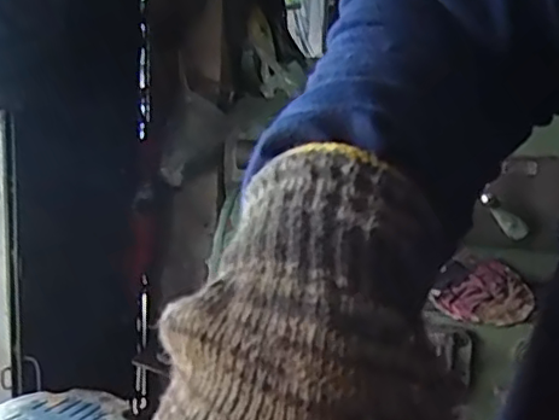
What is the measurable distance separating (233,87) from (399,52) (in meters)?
1.822

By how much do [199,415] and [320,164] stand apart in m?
0.080

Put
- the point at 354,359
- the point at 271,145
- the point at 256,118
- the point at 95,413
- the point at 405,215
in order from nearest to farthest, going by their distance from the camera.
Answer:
the point at 354,359 → the point at 405,215 → the point at 271,145 → the point at 95,413 → the point at 256,118

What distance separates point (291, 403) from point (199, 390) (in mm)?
32

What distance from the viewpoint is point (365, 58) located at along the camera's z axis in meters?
0.277

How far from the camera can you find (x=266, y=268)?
19.7cm

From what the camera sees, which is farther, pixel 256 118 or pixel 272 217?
pixel 256 118

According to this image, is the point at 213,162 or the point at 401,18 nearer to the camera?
the point at 401,18

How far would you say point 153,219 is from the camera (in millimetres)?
2077

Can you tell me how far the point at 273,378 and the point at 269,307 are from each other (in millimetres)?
21

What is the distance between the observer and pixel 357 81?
0.255 meters

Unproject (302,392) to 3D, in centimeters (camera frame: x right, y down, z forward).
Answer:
(0.6, 4.5, 17.2)

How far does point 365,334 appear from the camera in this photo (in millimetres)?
180

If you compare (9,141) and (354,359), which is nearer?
(354,359)

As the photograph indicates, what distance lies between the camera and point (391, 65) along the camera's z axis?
10.56 inches

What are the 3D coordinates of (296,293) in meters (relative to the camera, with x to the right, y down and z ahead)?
(0.005, 0.023, 0.187)

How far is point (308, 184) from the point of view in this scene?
209 mm

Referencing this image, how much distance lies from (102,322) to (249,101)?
86.1 cm

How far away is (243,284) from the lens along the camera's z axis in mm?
198

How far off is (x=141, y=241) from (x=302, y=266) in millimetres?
1966

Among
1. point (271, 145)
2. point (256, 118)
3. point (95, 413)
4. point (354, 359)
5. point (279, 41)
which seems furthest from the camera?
point (279, 41)

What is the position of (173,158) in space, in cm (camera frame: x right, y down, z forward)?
(-28.4, -13.7, 185.8)

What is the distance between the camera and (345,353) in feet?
0.580
